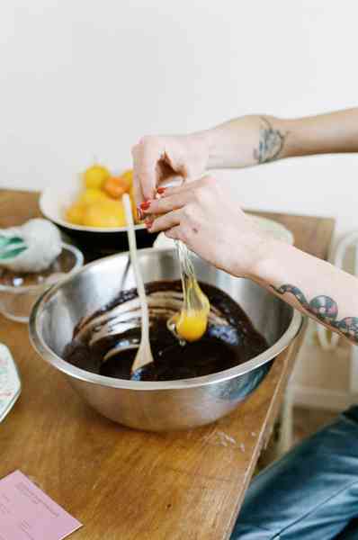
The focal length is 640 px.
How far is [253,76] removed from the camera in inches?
51.7

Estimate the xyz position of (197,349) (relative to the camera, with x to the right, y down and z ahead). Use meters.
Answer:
(0.02, 0.10, 0.84)

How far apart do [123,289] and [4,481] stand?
0.33 meters

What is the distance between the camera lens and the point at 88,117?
1468 mm

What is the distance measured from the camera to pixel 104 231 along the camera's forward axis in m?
1.12

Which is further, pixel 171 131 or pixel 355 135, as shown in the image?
pixel 171 131

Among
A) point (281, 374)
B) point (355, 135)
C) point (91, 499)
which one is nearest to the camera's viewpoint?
point (91, 499)

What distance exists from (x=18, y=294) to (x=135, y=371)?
307 millimetres

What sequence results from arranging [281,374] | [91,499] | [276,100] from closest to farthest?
1. [91,499]
2. [281,374]
3. [276,100]

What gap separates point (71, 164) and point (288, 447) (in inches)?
33.6

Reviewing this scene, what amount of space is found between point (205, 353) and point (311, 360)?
0.89 metres

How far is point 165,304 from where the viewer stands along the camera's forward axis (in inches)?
37.5

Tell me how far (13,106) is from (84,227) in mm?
524

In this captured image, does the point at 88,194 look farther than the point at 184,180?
Yes

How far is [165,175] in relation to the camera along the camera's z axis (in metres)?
0.96

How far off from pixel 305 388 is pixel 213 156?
90 centimetres

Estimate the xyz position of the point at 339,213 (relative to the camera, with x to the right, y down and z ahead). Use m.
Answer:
(0.35, -0.12, 1.40)

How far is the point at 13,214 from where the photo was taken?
4.54 feet

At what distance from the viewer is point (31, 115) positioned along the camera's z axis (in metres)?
1.51

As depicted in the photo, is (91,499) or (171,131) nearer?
(91,499)

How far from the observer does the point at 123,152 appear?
4.86 feet

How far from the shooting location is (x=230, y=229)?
70 cm

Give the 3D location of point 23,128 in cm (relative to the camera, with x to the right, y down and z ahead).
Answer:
(-37, -34, 153)
